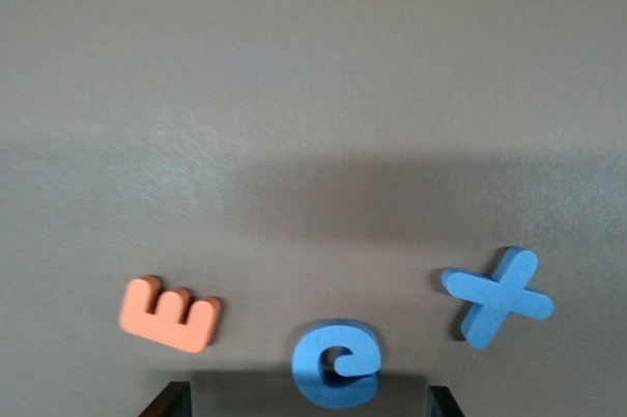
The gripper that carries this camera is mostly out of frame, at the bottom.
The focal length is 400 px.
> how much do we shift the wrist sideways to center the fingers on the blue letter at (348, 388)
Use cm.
1.5 cm to the right
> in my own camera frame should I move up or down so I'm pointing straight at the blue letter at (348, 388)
up
